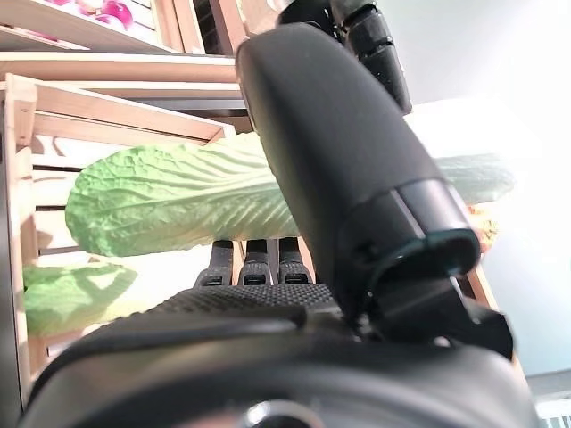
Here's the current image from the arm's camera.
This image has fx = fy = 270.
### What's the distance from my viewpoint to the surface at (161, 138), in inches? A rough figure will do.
23

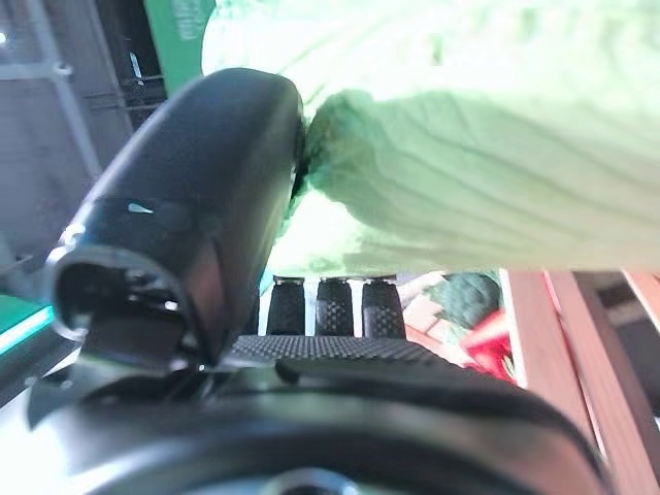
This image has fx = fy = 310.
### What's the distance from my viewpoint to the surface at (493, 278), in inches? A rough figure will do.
19

